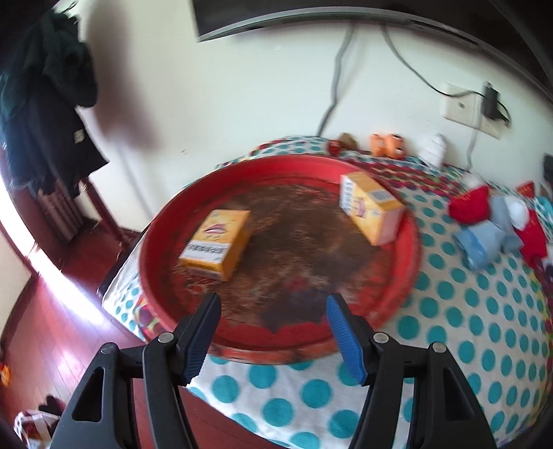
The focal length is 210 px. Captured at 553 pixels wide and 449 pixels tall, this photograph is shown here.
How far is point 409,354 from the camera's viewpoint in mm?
64

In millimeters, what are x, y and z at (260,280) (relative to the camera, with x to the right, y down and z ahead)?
(-12, 44, 214)

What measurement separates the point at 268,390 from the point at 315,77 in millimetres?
530

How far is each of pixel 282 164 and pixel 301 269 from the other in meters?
0.214

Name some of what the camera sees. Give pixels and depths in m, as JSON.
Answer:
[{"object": "round red tray", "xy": [408, 269], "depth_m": 0.158}]

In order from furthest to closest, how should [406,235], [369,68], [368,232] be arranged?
[369,68] > [368,232] > [406,235]

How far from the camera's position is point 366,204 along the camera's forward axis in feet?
0.714

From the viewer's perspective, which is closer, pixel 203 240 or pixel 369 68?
pixel 203 240

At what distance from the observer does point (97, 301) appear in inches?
37.33

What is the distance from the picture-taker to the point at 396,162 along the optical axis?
37.7cm

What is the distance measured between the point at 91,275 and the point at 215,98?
1487 mm

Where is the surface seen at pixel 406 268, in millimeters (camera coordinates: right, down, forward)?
(124, 29, 168)

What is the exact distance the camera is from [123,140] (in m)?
0.688

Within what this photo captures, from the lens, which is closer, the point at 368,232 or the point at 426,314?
the point at 426,314

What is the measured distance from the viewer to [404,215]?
8.27 inches

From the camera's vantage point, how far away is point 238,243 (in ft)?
0.768

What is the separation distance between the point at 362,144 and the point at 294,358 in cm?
47.3

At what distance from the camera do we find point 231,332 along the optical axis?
175mm
